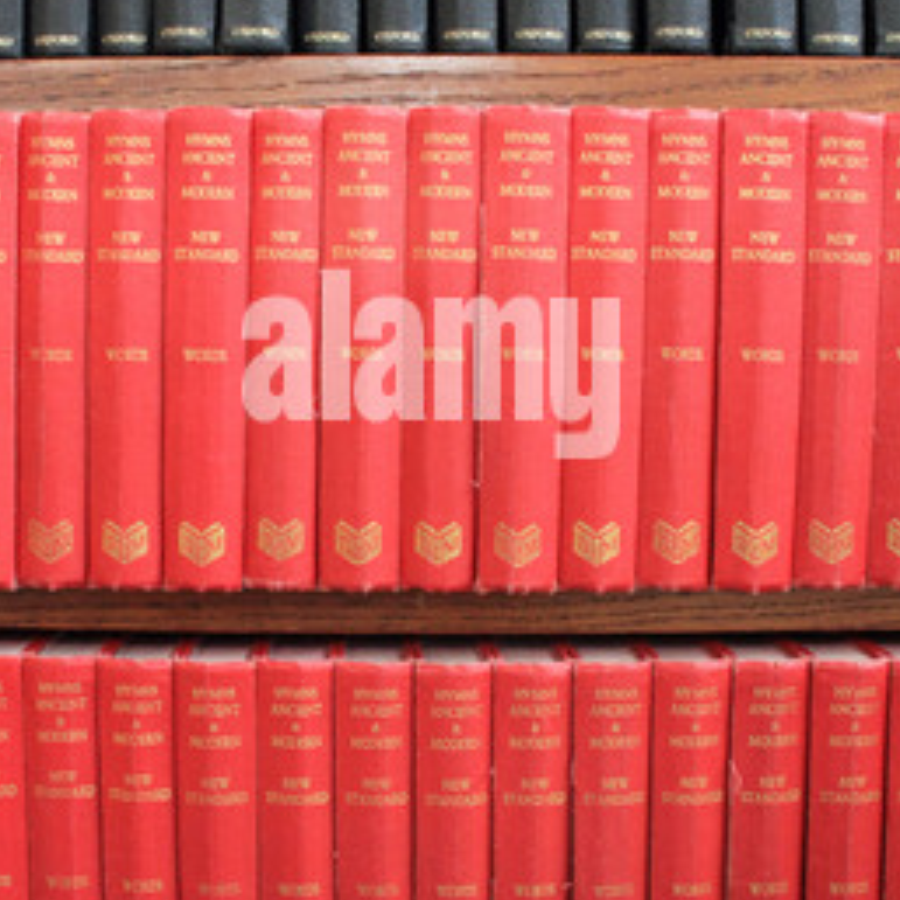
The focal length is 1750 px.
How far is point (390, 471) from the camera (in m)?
0.679
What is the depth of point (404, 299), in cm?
67.3
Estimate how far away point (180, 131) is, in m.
0.673
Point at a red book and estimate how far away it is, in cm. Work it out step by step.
Position in the image: (362, 348)
Edges: (358, 586), (365, 106)
Span in pixels = √((365 - 358)² + (586 - 106)²) = 480 px
Actual span ≈ 18.4 cm
Distance = focal length · actual span / span in pixels = 1750 · 18.4 / 480 = 67.1 cm
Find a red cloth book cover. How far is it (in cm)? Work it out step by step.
Position in the image: (607, 344)
Edges: (600, 586), (611, 110)
Span in pixels = √((611 - 600)² + (586 - 110)²) = 476 px
Actual span ≈ 18.3 cm
Distance = focal length · actual span / span in pixels = 1750 · 18.3 / 476 = 67.3 cm
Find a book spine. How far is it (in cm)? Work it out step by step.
Position in the image: (446, 358)
Edges: (439, 586), (446, 106)
Span in pixels = √((446 - 439)² + (586 - 106)²) = 480 px
Actual span ≈ 18.4 cm
Distance = focal length · actual span / span in pixels = 1750 · 18.4 / 480 = 67.1 cm
